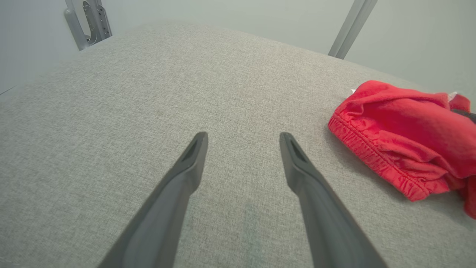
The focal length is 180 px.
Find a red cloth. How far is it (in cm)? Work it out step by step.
Pixel: (395, 124)
Edges: (398, 190), (415, 90)
Size in the image = √((415 − 398)² + (190 − 90)²) = 101 px
True size ≈ 9.6 cm
Distance from the camera = focal length × true size ÷ size in the image = 180 × 9.6 ÷ 101 = 17.1 cm
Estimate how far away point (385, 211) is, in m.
0.16
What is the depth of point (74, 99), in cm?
19.0
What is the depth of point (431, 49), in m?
0.60
